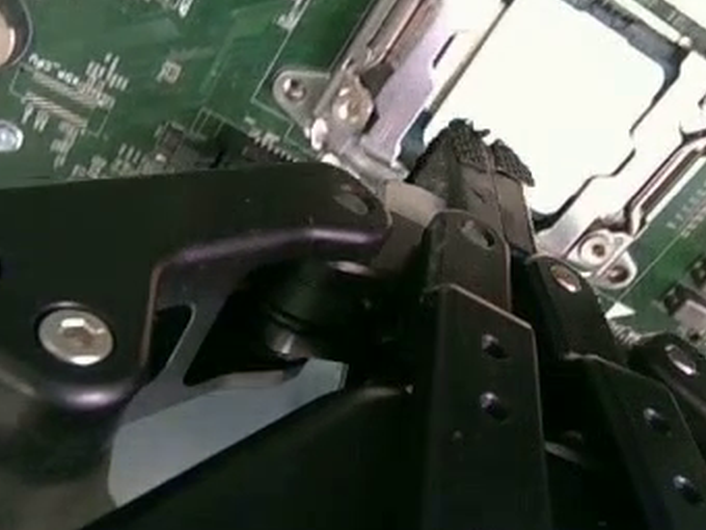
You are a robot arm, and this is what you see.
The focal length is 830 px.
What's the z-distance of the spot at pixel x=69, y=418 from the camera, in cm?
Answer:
7
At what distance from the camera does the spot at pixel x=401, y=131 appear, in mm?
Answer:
182
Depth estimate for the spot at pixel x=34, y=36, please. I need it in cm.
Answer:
18
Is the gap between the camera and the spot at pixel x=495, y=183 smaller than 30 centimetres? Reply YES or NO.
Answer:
YES
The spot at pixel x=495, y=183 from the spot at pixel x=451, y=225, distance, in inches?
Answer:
1
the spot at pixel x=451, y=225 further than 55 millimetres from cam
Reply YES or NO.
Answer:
YES
